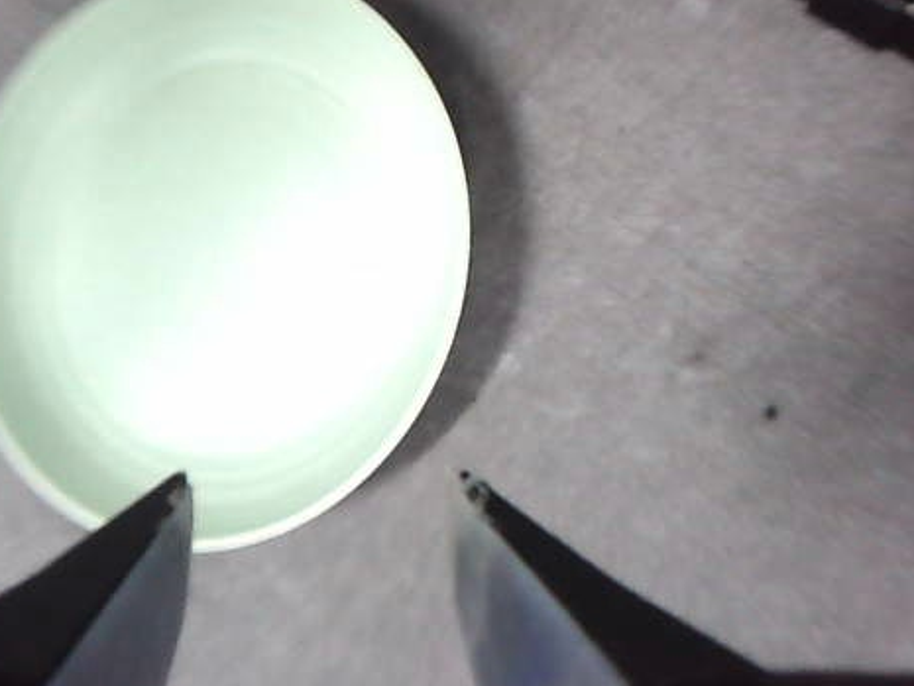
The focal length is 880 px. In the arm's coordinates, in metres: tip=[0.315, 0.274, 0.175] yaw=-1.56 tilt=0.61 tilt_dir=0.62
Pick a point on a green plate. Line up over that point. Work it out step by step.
Green plate: at (211, 238)
Spot straight below the gripper: (514, 461)
Gap right in the picture: about -0.109 m
Gap up in the picture: about 0.077 m
Picture right, in the arm's axes = (cos(yaw), sin(yaw)) = (cos(-1.56), sin(-1.56)) = (0.011, -1.000)
Picture up, in the arm's axes = (-sin(yaw), cos(yaw)) = (1.000, 0.011)
Move = gap right * picture right + gap up * picture up = -0.109 * (0.011, -1.000) + 0.077 * (1.000, 0.011) = (0.076, 0.110) m
New position = tip + move = (0.315, 0.274) + (0.076, 0.110) = (0.391, 0.384) m
Distance to move = sqrt(0.076^2 + 0.110^2) = 0.134 m
Lined up already (within 0.02 m)? 0.134 >= 0.02, so no
